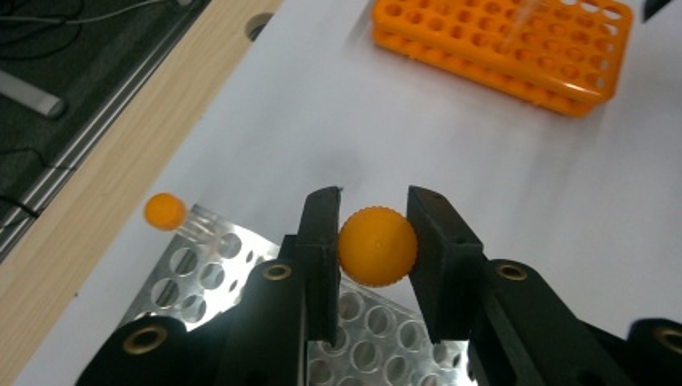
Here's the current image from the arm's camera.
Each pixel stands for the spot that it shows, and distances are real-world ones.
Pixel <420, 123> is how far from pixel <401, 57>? About 0.085 m, straight-line.
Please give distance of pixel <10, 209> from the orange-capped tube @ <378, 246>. Looks like 1.377 m.
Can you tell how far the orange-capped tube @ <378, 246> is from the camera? Close to 0.084 m.
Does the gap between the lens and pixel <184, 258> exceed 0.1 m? Yes.
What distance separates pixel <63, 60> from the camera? I'd estimate 1.202 m.
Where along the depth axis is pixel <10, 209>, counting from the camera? Around 1.034 m.
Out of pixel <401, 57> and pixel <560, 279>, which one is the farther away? The farther one is pixel <401, 57>.
